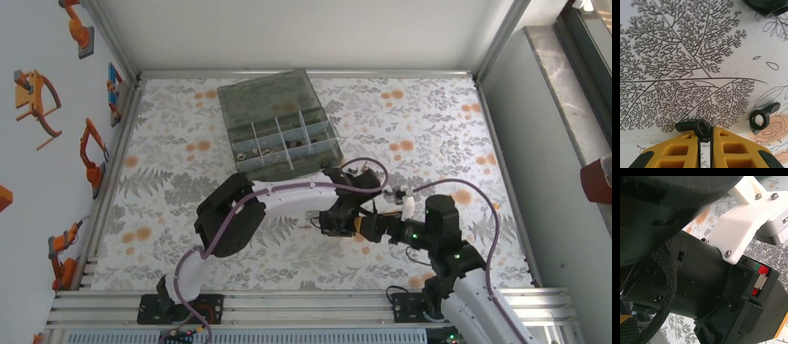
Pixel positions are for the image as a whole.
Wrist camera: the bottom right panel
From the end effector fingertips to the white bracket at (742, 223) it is 7 centimeters.
